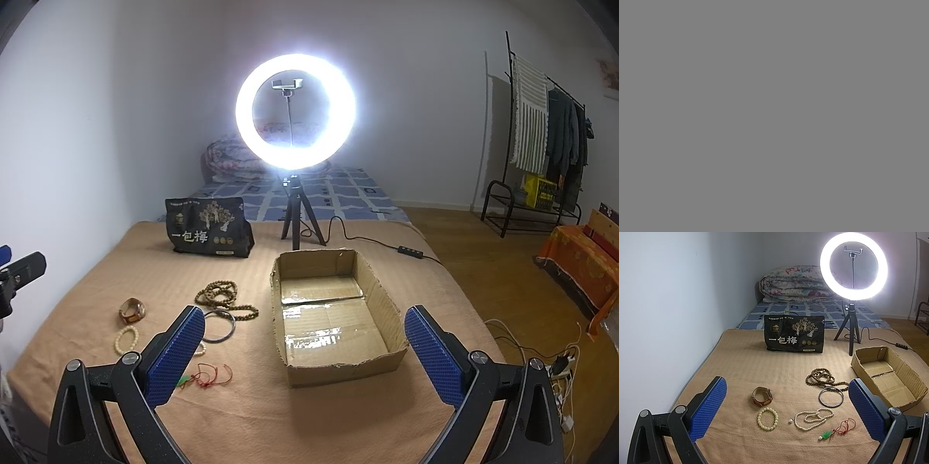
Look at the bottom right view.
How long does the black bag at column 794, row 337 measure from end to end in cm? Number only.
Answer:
23.5
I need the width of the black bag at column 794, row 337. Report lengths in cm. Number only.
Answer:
14.1
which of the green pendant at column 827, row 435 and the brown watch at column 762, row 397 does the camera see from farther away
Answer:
brown watch
